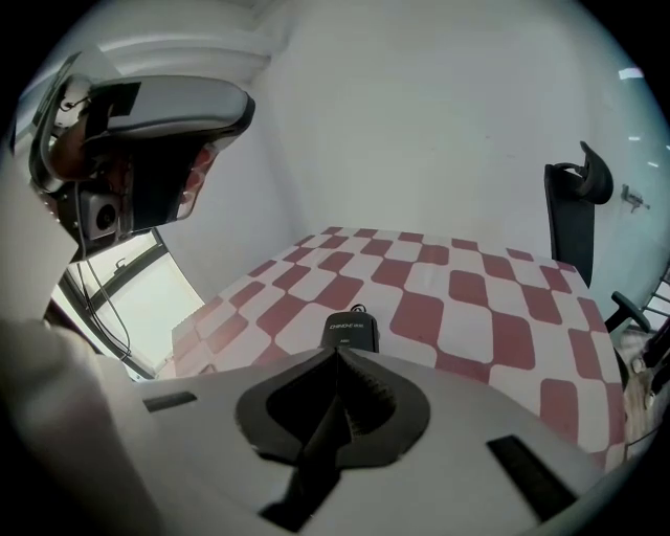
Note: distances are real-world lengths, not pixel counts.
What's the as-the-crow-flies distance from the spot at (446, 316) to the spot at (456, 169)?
About 0.833 m.
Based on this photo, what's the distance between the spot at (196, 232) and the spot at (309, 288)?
About 1.181 m.
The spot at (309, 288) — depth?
About 0.310 m.
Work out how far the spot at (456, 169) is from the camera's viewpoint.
About 0.602 m.
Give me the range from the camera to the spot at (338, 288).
About 0.292 m.
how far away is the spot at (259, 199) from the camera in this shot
About 1.250 m.
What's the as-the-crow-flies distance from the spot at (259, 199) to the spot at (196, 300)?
About 1.002 m.
